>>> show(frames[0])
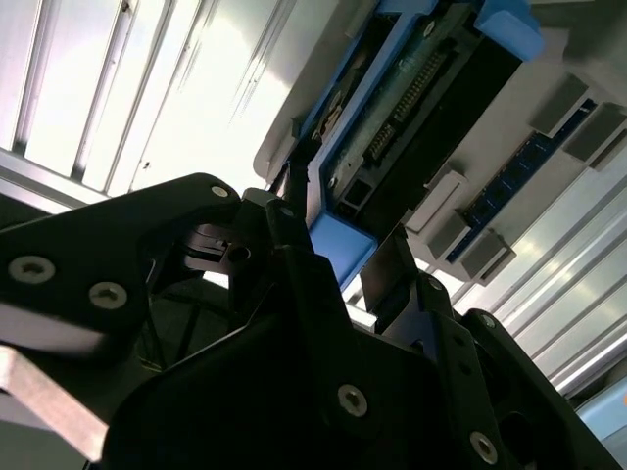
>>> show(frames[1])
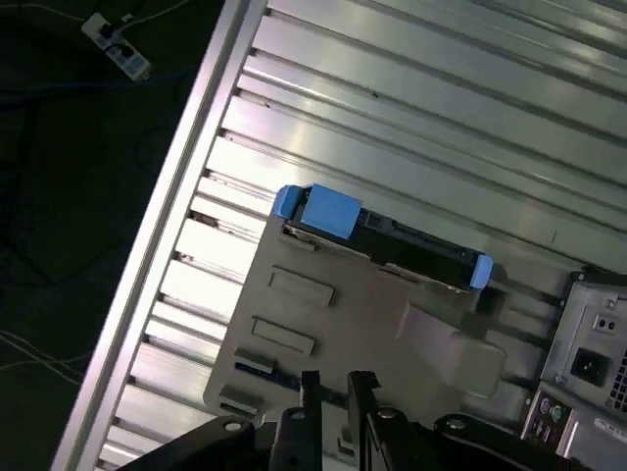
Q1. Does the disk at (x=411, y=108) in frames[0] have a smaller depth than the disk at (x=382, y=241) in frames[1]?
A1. yes

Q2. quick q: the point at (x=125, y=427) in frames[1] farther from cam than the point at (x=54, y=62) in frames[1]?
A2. no

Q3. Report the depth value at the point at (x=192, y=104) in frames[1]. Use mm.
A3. 354

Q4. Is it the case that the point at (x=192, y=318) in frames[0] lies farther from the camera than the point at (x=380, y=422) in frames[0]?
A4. yes

